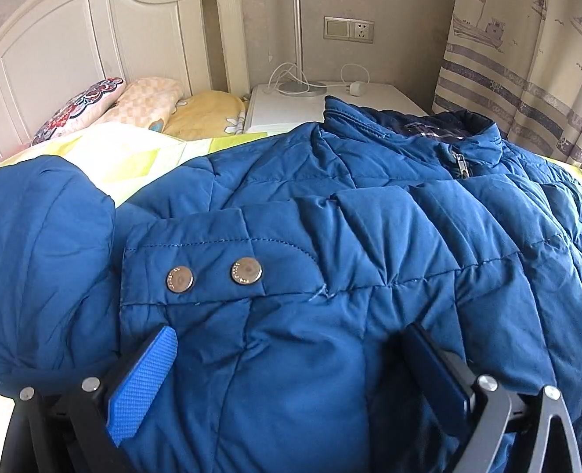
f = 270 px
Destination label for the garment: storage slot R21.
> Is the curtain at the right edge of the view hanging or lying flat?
Hanging
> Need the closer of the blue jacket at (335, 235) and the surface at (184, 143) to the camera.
The blue jacket at (335, 235).
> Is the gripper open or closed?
The gripper is open.
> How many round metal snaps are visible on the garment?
There are two round metal snaps visible on the garment.
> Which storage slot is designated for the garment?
The garment is designated for storage slot R21.
